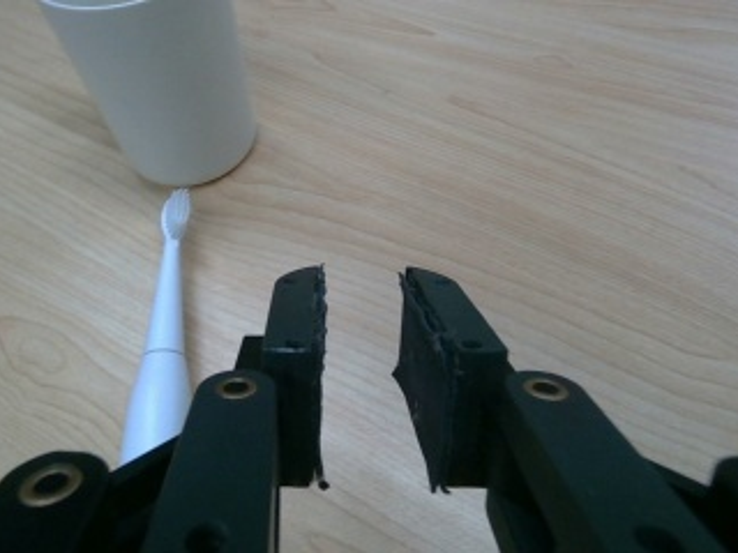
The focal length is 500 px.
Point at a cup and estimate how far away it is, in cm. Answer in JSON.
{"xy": [153, 49], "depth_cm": 19.1}
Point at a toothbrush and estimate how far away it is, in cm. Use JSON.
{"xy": [162, 388], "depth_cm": 17.7}
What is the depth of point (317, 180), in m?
0.252
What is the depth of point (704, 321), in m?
0.194
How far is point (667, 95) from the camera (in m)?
0.266
